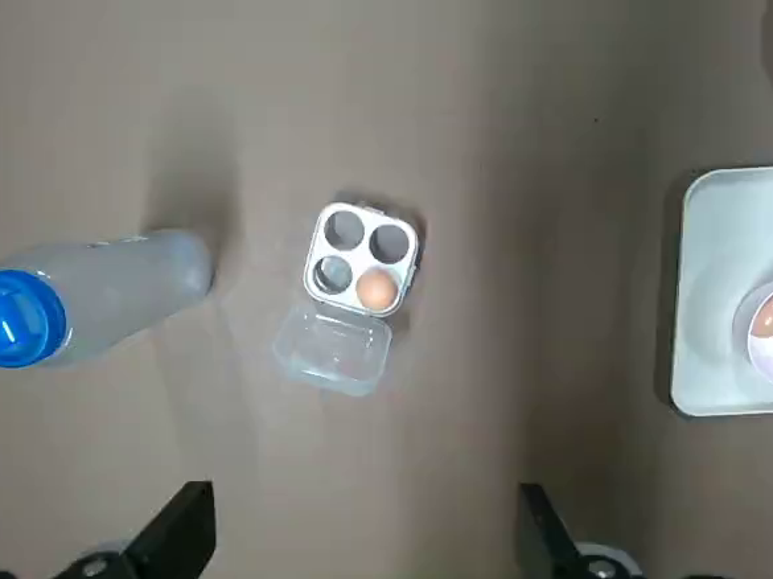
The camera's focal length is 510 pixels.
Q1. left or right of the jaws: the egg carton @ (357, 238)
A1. left

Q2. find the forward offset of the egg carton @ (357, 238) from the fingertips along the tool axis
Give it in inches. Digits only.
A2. 15.2

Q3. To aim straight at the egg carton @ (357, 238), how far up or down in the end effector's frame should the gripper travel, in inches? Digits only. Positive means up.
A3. +3.6

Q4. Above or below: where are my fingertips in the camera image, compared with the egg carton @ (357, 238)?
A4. below

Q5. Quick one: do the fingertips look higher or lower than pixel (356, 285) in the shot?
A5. lower

